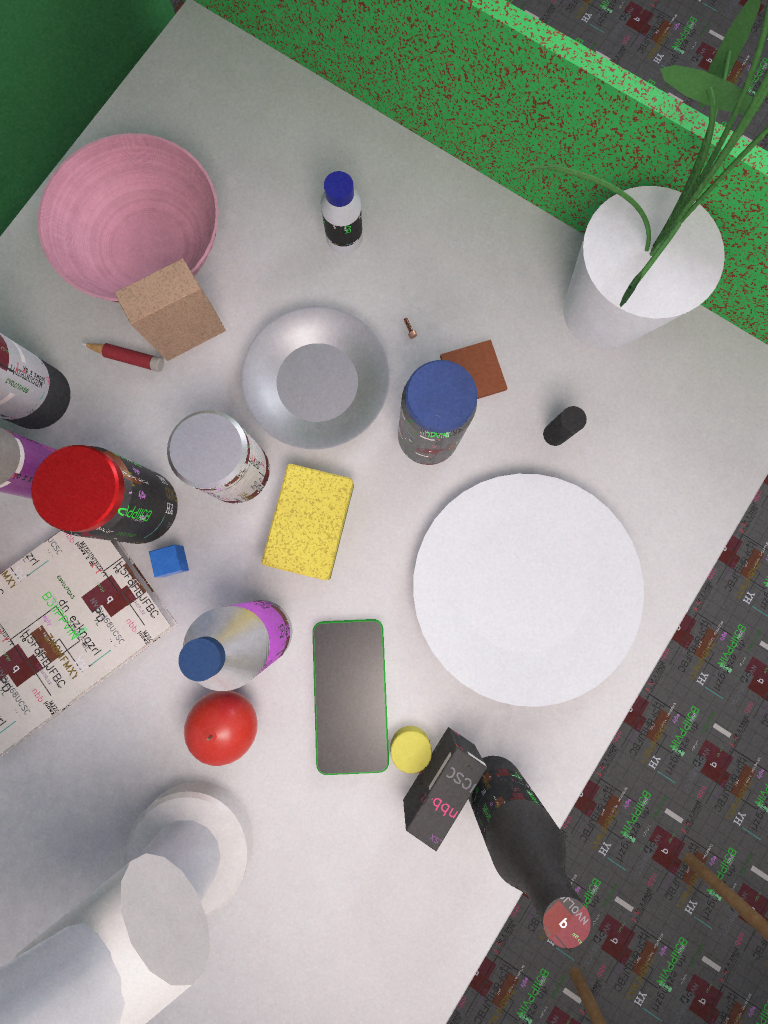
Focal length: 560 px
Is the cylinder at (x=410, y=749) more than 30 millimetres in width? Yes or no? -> Yes.
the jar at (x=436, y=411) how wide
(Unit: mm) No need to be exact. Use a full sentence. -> Measured across, the jar at (x=436, y=411) comes to 63 millimetres.
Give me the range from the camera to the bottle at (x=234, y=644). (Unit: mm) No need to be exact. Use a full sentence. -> The bottle at (x=234, y=644) lies at roughly 429 millimetres from the camera.
